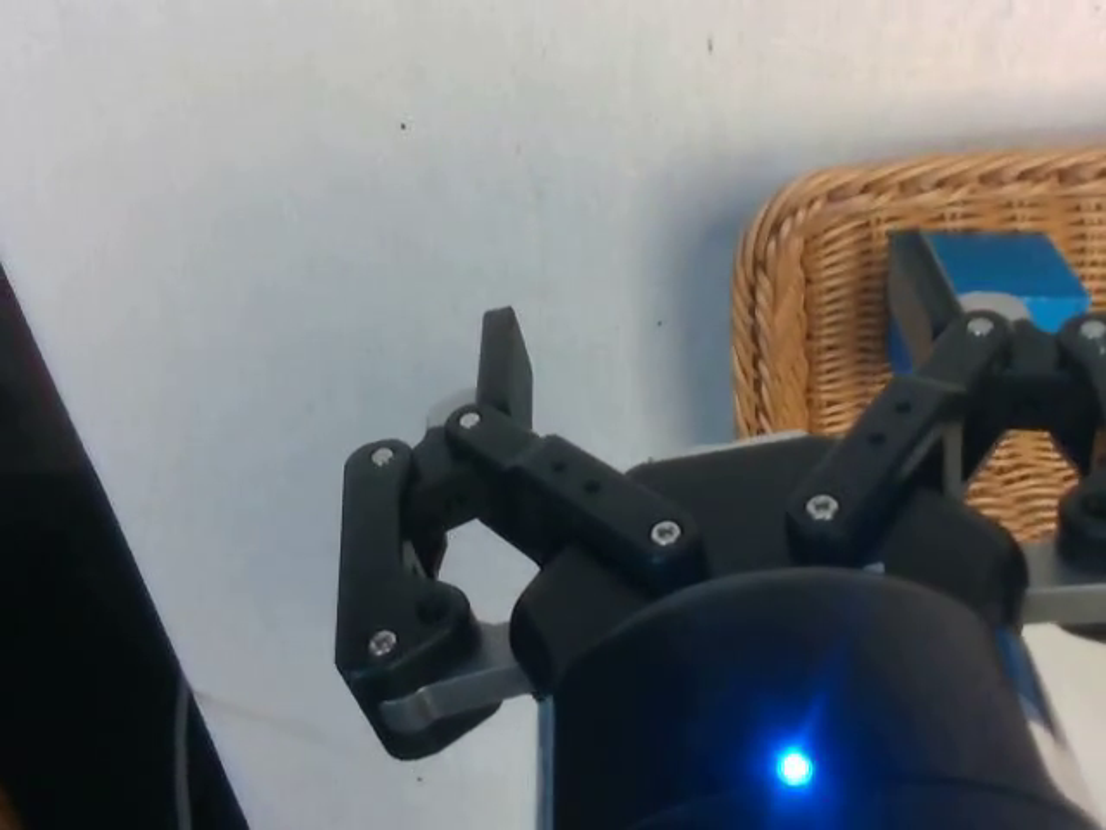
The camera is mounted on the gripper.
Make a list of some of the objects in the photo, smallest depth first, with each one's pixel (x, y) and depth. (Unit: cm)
- blue box: [1013, 275]; 35.2 cm
- wicker basket: [809, 310]; 41.1 cm

